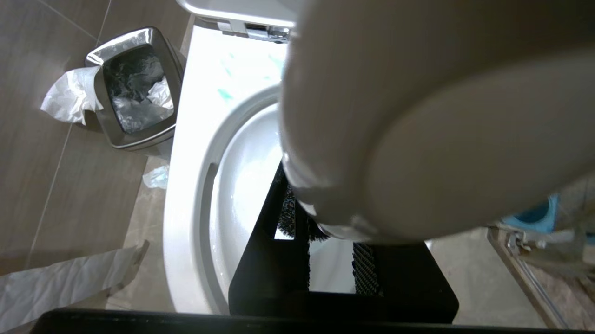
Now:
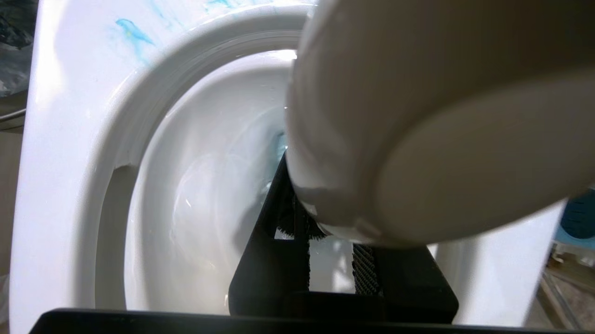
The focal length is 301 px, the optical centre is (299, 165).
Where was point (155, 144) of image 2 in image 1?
[227, 152]
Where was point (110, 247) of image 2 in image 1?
[205, 206]
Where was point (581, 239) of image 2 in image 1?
[529, 224]
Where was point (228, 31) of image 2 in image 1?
[269, 91]
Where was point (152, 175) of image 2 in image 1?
[225, 170]
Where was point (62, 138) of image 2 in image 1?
[190, 145]
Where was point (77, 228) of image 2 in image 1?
[195, 189]
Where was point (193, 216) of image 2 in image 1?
[245, 199]
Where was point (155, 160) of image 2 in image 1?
[227, 161]
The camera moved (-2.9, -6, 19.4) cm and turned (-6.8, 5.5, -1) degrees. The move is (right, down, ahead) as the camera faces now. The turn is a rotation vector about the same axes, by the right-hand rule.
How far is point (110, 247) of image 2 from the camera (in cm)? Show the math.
Match in image 1: (205, 206)
Lens distortion: small
Without the rotation = (205, 206) rotated by (6.8, -5.5, 1) degrees = (173, 169)
Shift in y = 169 - 247 = -78 px
Pixels from centre = 169 - 165 = 4 px
Depth = (focal length × move down - pixels from centre × move ahead) / shift = (301 × (-6) - 4 × 19.4) / (-78) = (-1806 - 77.6) / (-78) = -1883.6 / (-78) = 24.1 cm
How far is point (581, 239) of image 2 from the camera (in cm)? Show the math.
Match in image 1: (529, 224)
Lens distortion: too large to triangulate
Depth ≈ 44.7 cm
